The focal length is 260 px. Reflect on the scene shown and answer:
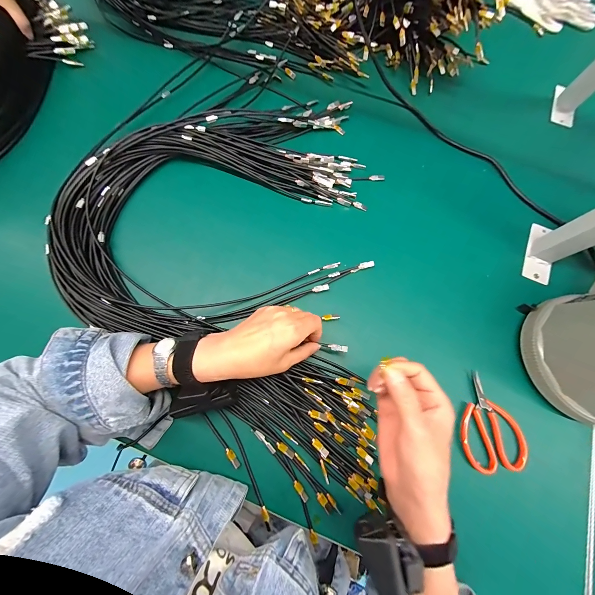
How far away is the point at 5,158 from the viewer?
0.442 m

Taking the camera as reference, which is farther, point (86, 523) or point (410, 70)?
point (410, 70)

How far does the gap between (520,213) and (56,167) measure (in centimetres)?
90.5

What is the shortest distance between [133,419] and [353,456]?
246 millimetres

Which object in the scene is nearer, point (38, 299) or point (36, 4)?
point (36, 4)

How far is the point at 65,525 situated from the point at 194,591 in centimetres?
10.8

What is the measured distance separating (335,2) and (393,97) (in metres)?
0.215

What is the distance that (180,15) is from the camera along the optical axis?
1.694ft

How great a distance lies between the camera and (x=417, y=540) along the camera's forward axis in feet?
0.702

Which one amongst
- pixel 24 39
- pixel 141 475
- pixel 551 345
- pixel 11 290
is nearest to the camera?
pixel 141 475

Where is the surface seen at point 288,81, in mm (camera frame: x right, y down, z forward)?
(-17, -415, 491)

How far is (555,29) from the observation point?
0.553 metres

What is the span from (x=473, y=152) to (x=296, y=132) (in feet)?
1.026

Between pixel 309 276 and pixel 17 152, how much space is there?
1.866 ft

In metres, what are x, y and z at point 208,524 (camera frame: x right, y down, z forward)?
(-0.078, 0.198, 0.223)

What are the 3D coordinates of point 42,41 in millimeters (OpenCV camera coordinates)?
(-477, -478, 477)

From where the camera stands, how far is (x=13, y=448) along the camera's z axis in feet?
0.649

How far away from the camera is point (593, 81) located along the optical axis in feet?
1.435

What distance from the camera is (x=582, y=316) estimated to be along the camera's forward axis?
1.030 ft

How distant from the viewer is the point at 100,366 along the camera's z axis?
246 millimetres

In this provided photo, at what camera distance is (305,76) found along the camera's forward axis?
1.628 feet

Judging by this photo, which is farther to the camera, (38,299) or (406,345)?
(38,299)

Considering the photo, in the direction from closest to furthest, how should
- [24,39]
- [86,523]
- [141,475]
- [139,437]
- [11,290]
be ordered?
1. [86,523]
2. [141,475]
3. [139,437]
4. [24,39]
5. [11,290]
